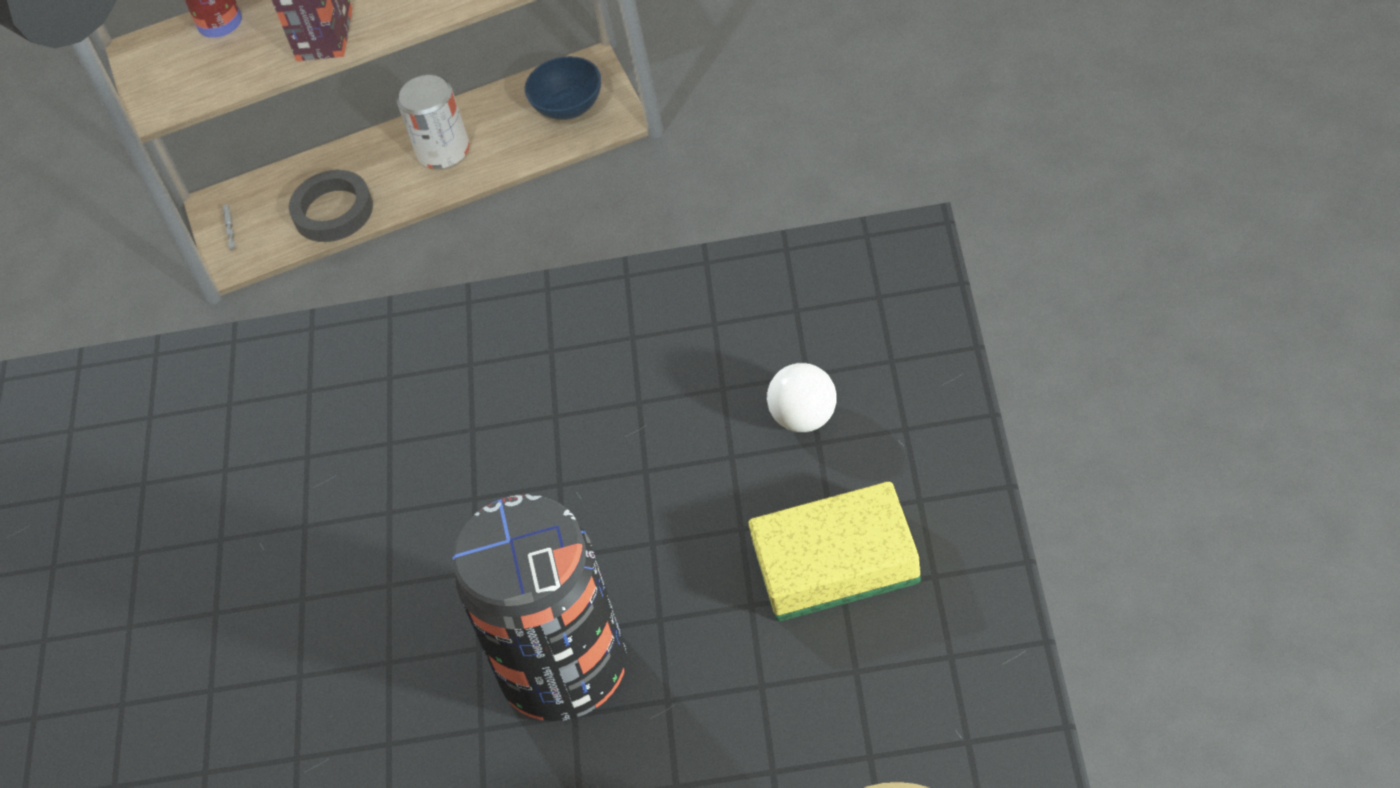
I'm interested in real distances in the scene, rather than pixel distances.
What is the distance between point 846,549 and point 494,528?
20.7 cm

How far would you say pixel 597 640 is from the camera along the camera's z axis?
1074mm

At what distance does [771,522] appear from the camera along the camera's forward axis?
114.3cm

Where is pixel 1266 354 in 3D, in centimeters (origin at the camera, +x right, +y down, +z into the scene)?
(65.8, -4.6, 230.5)

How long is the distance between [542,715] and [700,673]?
9.2cm

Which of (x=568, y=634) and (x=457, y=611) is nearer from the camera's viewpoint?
(x=568, y=634)

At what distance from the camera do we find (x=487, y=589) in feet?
3.360

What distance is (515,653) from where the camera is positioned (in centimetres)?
105.3

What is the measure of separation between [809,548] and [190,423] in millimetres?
430

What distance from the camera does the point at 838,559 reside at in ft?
3.679

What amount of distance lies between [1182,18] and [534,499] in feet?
6.072

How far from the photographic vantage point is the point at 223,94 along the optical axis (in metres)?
2.395

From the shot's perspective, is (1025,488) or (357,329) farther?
(1025,488)

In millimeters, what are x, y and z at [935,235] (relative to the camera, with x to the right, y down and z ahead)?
(154, -103, 1296)

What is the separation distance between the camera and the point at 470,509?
1214 mm

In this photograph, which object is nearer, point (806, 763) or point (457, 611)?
point (806, 763)

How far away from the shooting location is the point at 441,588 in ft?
3.878
